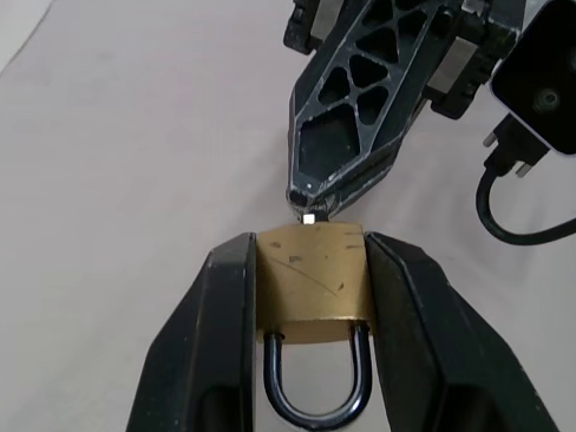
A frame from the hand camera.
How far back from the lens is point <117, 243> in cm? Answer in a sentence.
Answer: Point <117, 243> lies at roughly 23.2 centimetres from the camera.
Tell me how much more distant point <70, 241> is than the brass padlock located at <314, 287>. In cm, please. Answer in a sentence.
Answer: Behind the brass padlock located at <314, 287>, at a greater camera distance, sits point <70, 241>, by 13.9 centimetres.
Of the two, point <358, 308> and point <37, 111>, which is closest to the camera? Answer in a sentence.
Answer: Of point <358, 308> and point <37, 111>, the one in front from the camera's view is point <358, 308>.
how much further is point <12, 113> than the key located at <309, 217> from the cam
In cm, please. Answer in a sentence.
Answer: The depth of point <12, 113> exceeds that of the key located at <309, 217> by 20.5 centimetres.
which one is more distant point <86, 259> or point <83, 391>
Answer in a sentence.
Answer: Between point <83, 391> and point <86, 259>, the one that lies farther from the camera is point <86, 259>.
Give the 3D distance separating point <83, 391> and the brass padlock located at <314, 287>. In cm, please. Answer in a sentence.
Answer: Taking depth into account, point <83, 391> and the brass padlock located at <314, 287> are 13.8 centimetres apart.
